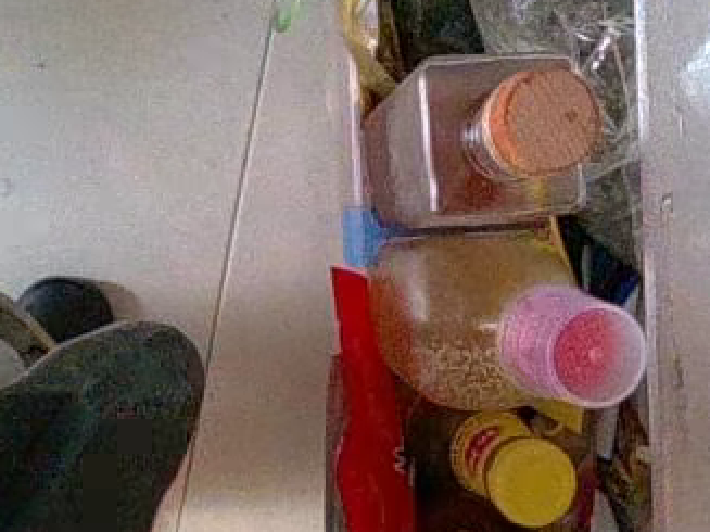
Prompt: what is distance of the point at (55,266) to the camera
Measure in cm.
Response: From the lens, the point at (55,266) is about 60.7 centimeters away.

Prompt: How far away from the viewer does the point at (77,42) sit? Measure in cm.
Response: The picture puts the point at (77,42) at a depth of 59.6 centimeters.

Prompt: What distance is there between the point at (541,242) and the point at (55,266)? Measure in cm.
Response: The direct distance between the point at (541,242) and the point at (55,266) works out to 37.6 centimeters.

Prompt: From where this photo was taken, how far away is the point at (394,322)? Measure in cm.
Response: The scene depth at the point at (394,322) is 37.0 centimeters.

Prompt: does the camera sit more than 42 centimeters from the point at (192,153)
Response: yes

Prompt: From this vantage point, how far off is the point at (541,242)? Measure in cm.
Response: The scene depth at the point at (541,242) is 35.3 centimeters.

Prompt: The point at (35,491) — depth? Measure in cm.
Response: The point at (35,491) appears at a camera distance of 6.7 centimeters.

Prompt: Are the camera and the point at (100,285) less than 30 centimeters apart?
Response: no

